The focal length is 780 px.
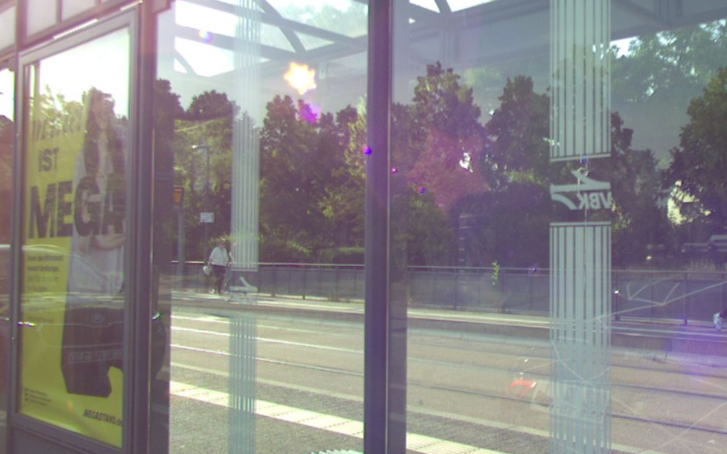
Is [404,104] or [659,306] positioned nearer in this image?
[404,104]

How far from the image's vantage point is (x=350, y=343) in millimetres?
13572

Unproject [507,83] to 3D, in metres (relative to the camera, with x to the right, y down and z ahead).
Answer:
(0.36, -0.35, 1.91)

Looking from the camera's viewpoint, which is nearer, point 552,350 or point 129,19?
point 129,19

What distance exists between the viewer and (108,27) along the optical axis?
3.57 metres

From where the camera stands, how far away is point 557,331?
12360 mm

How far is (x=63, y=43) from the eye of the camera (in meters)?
3.89

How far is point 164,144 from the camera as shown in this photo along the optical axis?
3.24 m

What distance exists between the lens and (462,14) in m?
2.02

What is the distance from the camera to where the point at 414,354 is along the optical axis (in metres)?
12.0

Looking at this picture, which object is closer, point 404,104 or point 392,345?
point 404,104

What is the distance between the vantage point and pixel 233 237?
282 cm

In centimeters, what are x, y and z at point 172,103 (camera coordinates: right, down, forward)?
(-75, -49, 330)

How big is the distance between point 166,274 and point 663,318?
12.5m

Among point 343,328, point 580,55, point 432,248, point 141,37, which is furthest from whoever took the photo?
point 432,248

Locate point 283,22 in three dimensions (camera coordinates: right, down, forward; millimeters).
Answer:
(-276, -713, 2870)

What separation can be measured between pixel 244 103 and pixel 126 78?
2.94ft

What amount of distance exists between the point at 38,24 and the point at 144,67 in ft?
4.08

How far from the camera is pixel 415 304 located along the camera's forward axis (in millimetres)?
18664

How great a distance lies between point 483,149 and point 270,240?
99 centimetres

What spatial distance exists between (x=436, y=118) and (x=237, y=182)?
15741 millimetres

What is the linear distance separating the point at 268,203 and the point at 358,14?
84cm

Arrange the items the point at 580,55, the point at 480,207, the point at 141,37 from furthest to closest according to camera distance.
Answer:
the point at 141,37 → the point at 480,207 → the point at 580,55
